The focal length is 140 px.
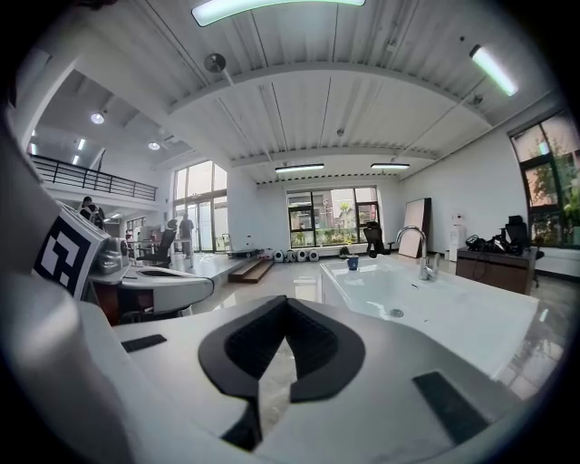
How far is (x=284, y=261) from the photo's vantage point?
4.350 meters

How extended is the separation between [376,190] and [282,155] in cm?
367.2

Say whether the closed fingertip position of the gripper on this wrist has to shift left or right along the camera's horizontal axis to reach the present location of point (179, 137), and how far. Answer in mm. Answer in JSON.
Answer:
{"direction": "left", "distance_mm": 1569}

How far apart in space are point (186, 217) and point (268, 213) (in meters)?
2.953

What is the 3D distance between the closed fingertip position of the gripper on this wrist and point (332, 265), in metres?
0.899

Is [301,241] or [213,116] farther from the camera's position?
[301,241]

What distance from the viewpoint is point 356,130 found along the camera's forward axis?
195.2cm

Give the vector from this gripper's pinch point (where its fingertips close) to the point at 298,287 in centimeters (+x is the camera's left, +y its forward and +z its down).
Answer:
(-20.1, 219.7, 95.0)

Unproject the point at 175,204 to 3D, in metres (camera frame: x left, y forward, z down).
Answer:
(5.363, 5.406, -1.273)

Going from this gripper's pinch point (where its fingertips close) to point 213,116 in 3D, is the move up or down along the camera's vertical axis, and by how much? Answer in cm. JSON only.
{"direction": "up", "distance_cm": 170.5}

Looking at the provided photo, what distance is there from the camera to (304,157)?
261.1 centimetres

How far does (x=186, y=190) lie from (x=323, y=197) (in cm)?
597.3

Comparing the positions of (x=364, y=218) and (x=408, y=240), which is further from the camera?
(x=364, y=218)

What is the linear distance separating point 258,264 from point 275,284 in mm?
1306

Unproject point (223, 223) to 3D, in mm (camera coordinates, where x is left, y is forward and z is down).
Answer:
(2534, 5104, -299)

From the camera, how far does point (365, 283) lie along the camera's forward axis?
644 mm

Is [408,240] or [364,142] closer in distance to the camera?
[364,142]

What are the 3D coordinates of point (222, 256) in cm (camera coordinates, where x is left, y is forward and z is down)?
(221.1, 435.3, 85.3)

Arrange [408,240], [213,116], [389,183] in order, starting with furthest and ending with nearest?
[389,183]
[408,240]
[213,116]

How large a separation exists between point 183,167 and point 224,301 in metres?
6.751

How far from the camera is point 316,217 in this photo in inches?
182.51

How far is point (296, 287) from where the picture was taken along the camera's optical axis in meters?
2.307

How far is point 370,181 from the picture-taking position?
415.0cm

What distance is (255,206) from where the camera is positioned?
15.111ft

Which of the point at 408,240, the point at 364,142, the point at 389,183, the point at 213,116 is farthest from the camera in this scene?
the point at 389,183

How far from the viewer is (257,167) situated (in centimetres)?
328.1

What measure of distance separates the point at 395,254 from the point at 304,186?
3.659 m
